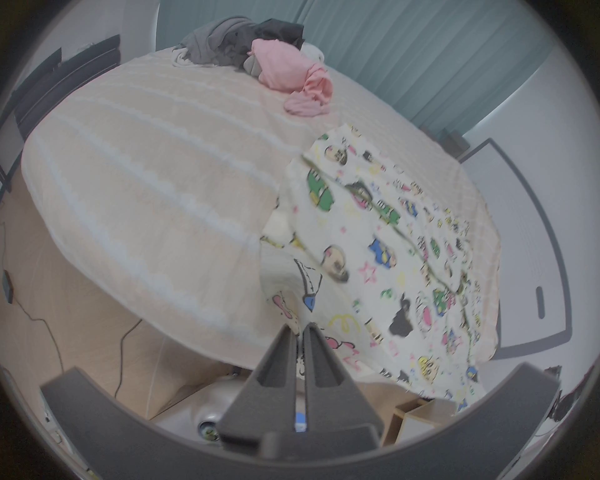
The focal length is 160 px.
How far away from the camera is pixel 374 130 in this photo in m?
0.414

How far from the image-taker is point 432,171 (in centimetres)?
53.0

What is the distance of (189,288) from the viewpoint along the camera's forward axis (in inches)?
4.72

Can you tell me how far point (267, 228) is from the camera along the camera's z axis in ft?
0.524

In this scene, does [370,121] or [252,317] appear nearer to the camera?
[252,317]

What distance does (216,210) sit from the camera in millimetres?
148

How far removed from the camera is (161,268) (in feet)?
0.376

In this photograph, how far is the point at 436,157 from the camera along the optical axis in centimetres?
66.3

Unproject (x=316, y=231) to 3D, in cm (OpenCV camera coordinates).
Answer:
(1.7, -0.9, 16.4)

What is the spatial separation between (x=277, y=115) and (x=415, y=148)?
65.0 cm

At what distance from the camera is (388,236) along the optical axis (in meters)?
0.210

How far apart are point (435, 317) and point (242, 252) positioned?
313mm

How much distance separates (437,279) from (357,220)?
0.227 meters

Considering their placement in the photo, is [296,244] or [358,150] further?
[358,150]

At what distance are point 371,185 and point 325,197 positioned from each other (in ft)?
0.445

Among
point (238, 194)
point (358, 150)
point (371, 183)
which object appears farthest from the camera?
point (358, 150)

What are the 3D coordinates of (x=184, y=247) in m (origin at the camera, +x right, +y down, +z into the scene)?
(-0.103, 0.007, 0.127)

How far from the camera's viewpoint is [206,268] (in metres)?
0.129

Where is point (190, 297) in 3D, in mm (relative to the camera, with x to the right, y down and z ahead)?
(-93, 49, 119)

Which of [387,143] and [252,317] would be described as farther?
[387,143]

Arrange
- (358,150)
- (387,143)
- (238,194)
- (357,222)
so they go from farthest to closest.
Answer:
1. (387,143)
2. (358,150)
3. (357,222)
4. (238,194)

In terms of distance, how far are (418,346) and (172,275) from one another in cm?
30.8

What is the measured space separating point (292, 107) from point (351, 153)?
0.483 feet
